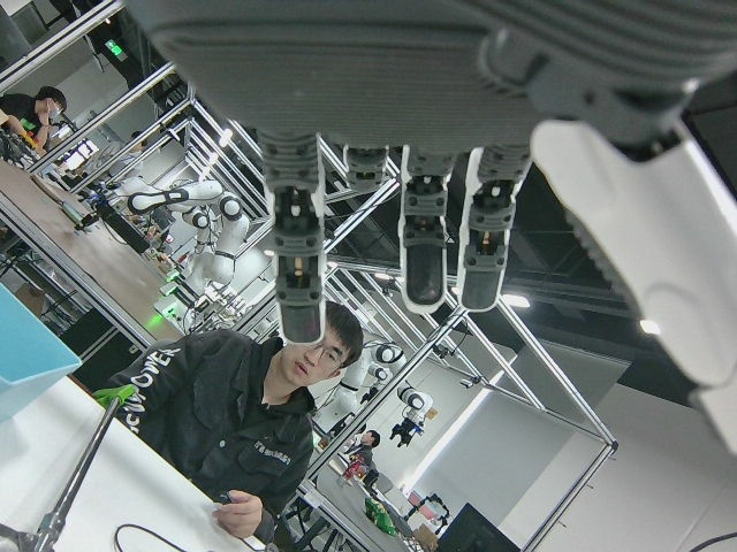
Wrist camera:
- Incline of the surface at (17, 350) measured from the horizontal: 75 degrees
